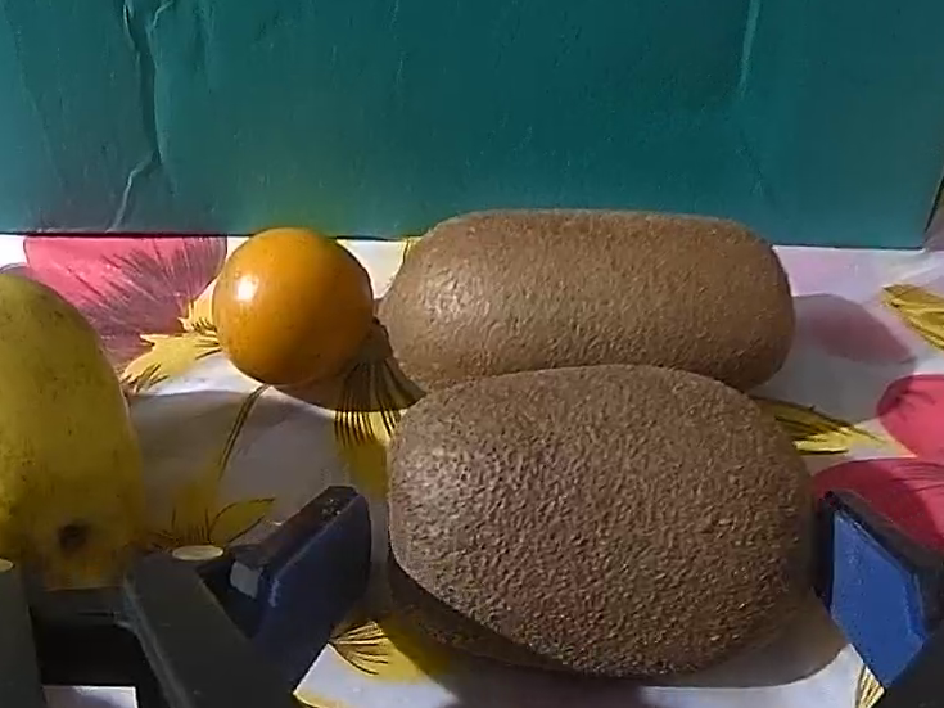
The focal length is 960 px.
How wide must the gripper open to fit around the kiwi at (590, 521)? 0.060 m
What is the distance between the camera and the kiwi at (590, 521)? 0.126 m
